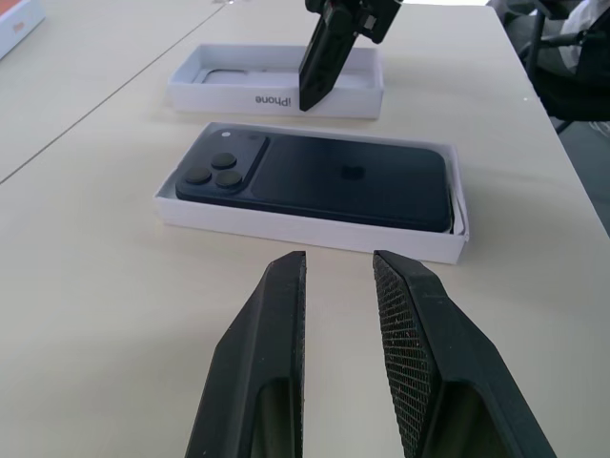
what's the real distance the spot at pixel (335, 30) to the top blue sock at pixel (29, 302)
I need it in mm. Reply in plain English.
I don't see the top blue sock anywhere in the frame.
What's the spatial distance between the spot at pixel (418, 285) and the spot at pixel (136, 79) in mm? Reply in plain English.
A straight line from the spot at pixel (418, 285) to the spot at pixel (136, 79) would be 386 millimeters long.
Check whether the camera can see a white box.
Yes
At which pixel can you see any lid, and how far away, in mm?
(276, 93), 298 millimeters
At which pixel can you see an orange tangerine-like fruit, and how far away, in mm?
There isn't an orange tangerine-like fruit in this view.
